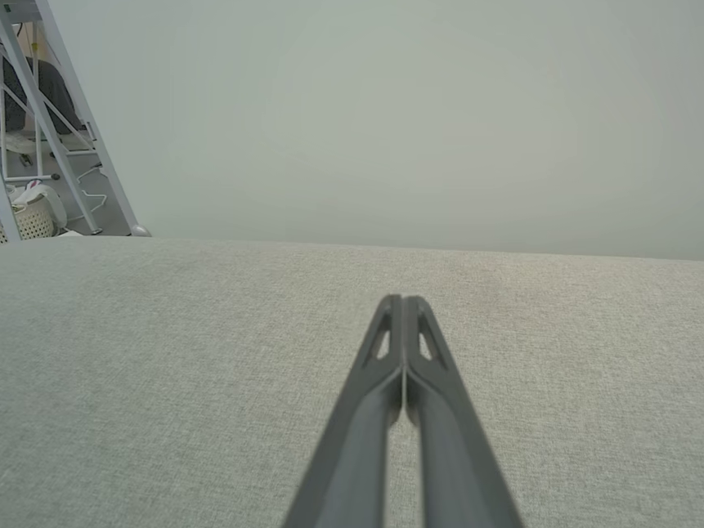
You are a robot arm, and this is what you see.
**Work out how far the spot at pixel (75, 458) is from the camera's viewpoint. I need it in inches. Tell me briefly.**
The camera is separated from the spot at pixel (75, 458) by 9.7 in.

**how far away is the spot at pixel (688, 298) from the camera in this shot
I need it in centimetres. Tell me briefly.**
The spot at pixel (688, 298) lies at roughly 31.2 cm from the camera.

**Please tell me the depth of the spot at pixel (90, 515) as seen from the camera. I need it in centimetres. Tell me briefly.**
The z-distance from the camera to the spot at pixel (90, 515) is 21.6 cm.

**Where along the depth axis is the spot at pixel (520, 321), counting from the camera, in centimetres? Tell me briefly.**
The distance between the lens and the spot at pixel (520, 321) is 30.6 cm.

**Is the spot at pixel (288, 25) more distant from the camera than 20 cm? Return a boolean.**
true

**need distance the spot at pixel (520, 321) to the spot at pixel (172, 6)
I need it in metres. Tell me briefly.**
Between the spot at pixel (520, 321) and the spot at pixel (172, 6), the distance is 0.559 m.

